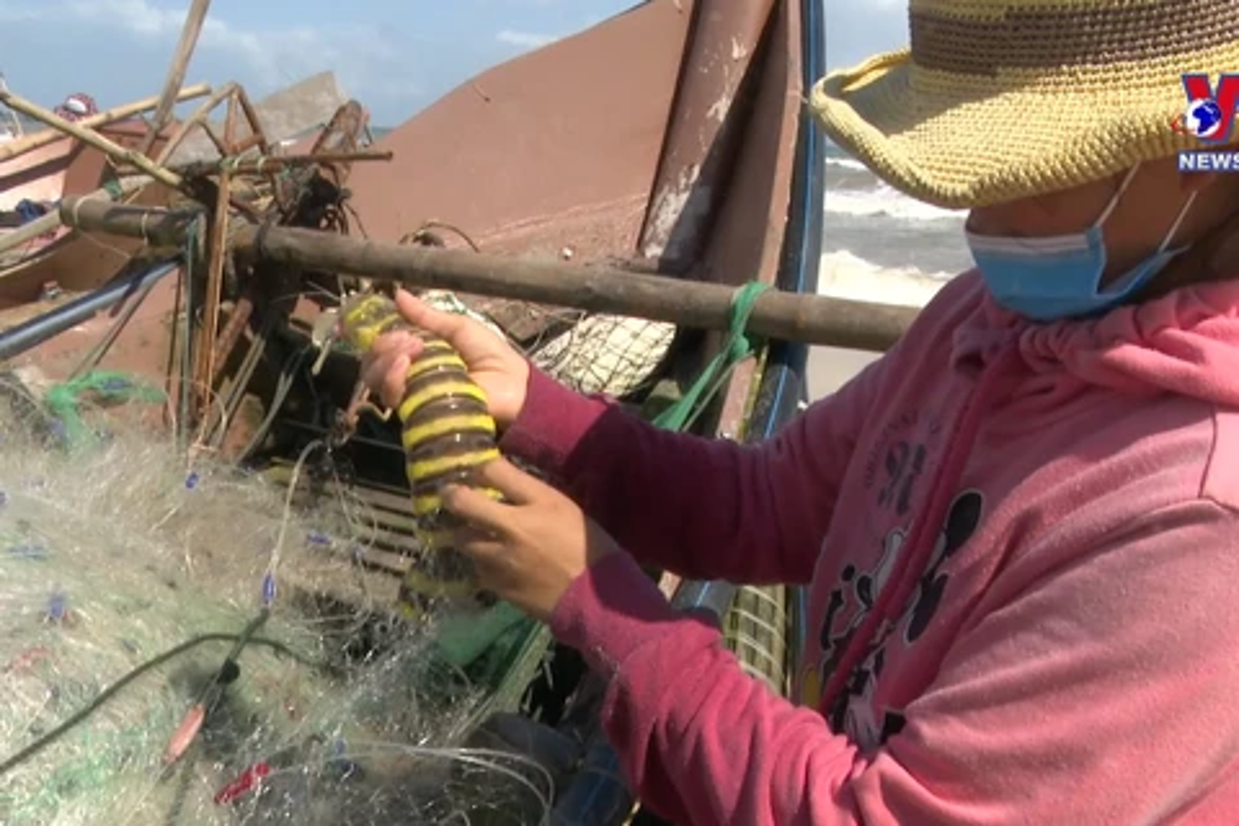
From the camera, how far is the hat brim at [997, 127]? (in centimeters) Tell me briefly.
=> Looks like 114.0 cm.
Say the depth of the blue face mask at [1064, 269]. (in centimeters) Tell me briefly.
=> Close to 116.9 cm.
Which is farther from the spot the photo was taken from, the spot at pixel [514, 564] or the spot at pixel [685, 476]? Tell me briefly.
=> The spot at pixel [685, 476].
Length of the straight line joining the hat brim at [997, 127] and the blue face mask at [1064, 269]? (in centimeters) Answer in a sentence.
=> The distance is about 9.4 cm.
What's the camera's distance to the spot at pixel [956, 602]? (in centimeters) Answer in a sentence.
=> It's about 117.8 cm away.
